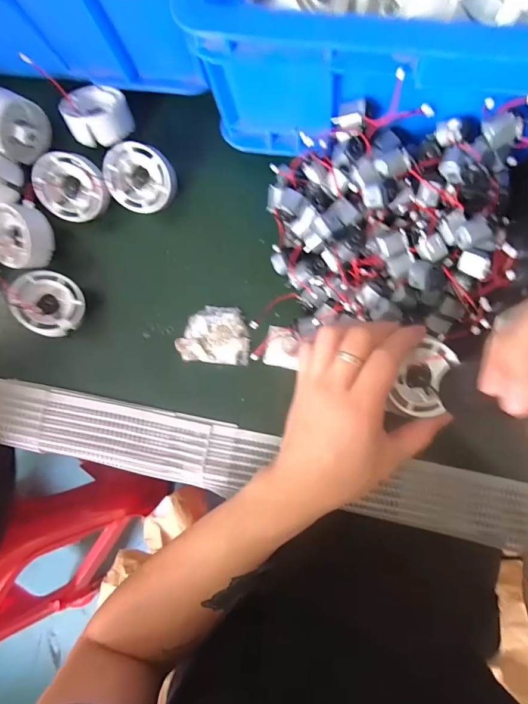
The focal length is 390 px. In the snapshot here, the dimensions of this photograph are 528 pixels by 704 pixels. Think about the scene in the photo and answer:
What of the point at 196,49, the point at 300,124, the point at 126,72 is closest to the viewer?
the point at 196,49

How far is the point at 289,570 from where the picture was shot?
20.70 inches

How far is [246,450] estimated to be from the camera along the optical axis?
0.364m

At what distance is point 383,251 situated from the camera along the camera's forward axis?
305mm

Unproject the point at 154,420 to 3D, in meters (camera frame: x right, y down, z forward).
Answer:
(-0.101, 0.066, 0.376)

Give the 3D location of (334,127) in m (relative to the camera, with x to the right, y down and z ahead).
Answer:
(0.057, -0.173, 0.314)

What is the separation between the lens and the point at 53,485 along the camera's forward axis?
1.163 m

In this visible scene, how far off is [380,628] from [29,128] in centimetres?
68.4

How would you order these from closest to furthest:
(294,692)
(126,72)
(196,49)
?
(196,49), (126,72), (294,692)

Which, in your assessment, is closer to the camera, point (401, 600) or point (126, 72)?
point (126, 72)

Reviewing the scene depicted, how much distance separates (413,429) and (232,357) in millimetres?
178

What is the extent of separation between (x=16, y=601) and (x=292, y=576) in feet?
2.533

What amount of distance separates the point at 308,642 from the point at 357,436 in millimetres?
417

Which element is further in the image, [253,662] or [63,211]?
[253,662]

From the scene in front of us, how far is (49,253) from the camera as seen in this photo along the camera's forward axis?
0.385 metres

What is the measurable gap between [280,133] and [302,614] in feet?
1.846

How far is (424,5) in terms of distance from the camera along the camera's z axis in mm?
242

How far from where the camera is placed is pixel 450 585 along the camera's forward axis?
1.585 feet

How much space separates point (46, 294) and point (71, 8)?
218 mm

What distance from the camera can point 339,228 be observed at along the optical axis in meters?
0.305

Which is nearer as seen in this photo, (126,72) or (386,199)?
(386,199)

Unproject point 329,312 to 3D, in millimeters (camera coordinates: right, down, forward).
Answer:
(60, -34, 351)

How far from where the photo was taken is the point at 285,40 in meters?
0.255
